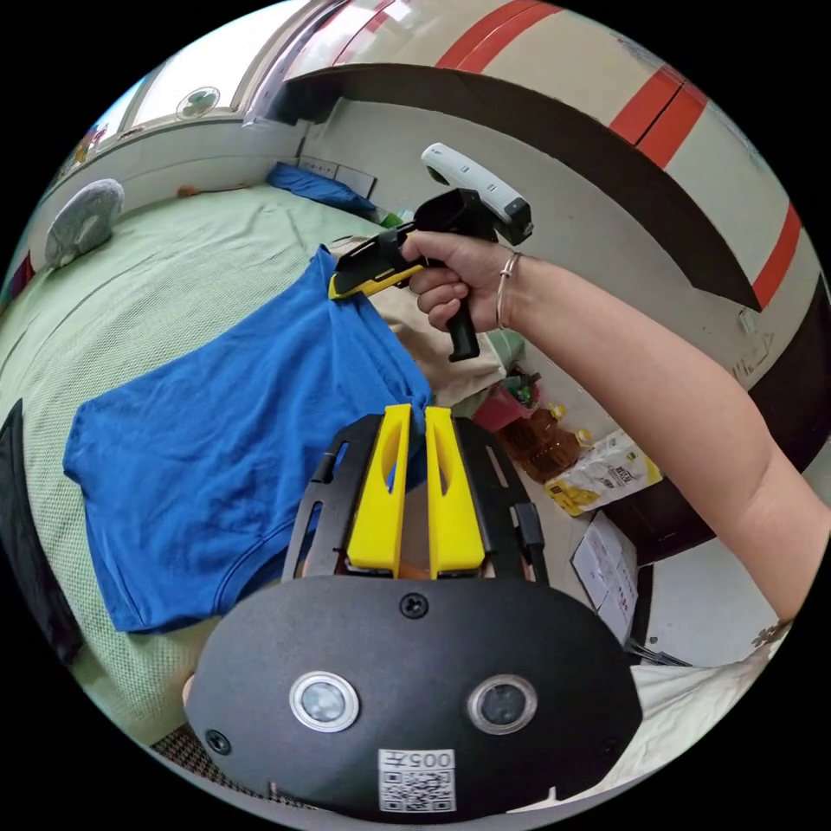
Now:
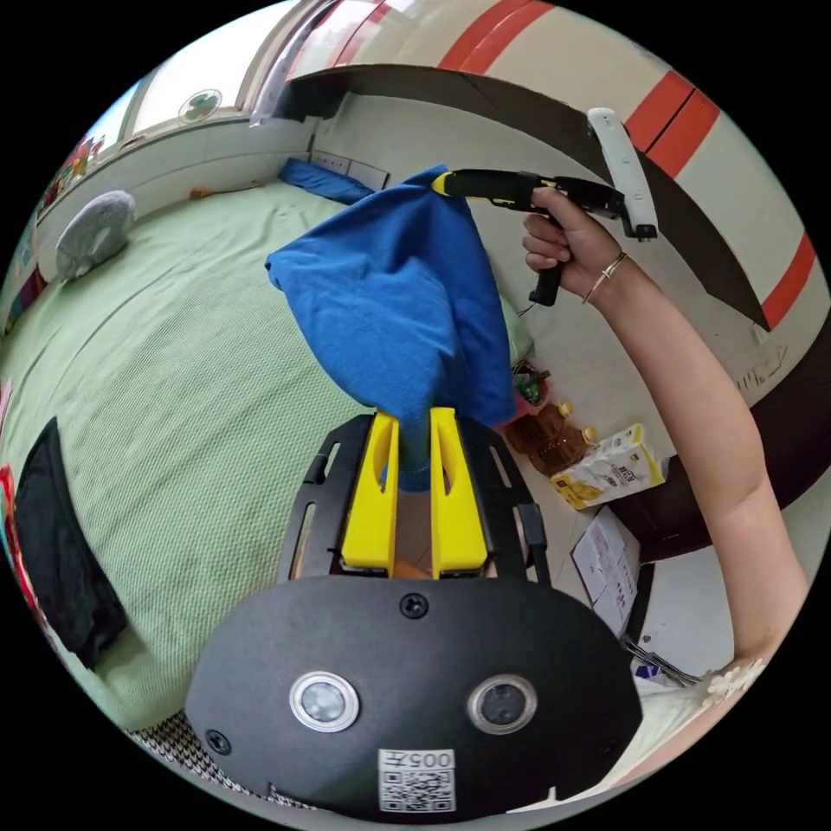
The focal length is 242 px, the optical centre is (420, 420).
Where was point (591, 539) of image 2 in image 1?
[589, 545]
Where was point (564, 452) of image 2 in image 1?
[558, 456]
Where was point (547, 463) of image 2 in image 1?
[540, 469]
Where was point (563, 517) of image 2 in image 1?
[560, 523]
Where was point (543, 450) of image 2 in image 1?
[535, 456]
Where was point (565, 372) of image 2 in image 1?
[555, 375]
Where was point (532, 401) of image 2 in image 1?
[525, 403]
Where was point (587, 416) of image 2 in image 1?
[579, 419]
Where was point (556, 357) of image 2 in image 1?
[546, 358]
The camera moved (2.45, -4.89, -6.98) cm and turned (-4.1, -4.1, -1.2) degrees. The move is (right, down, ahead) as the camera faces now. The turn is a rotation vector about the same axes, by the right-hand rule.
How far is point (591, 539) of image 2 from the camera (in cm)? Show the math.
Match in image 1: (589, 545)
Lens distortion: too large to triangulate
Depth: about 131.0 cm
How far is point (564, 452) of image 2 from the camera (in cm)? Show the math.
Match in image 1: (558, 456)
Lens distortion: too large to triangulate
Depth: about 122.7 cm
